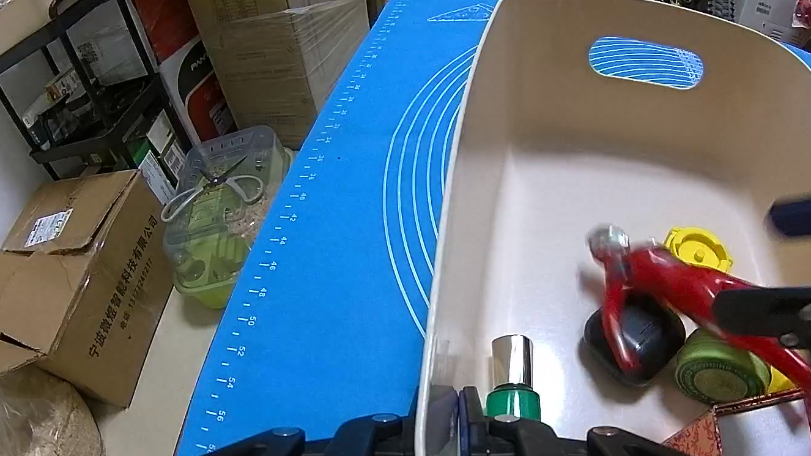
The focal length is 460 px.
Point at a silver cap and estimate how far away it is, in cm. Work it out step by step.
Location: (509, 351)
Opposite edges: (492, 361), (531, 361)
Apparent span = 531 − 492 = 39 px
Real span ≈ 1.8 cm
Depth = focal length × real span ÷ apparent span = 460 × 1.8 ÷ 39 = 21.2 cm
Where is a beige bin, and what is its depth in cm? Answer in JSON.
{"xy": [561, 149], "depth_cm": 31.0}
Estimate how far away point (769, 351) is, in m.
0.15
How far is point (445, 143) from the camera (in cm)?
32.8
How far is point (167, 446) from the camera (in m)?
0.64
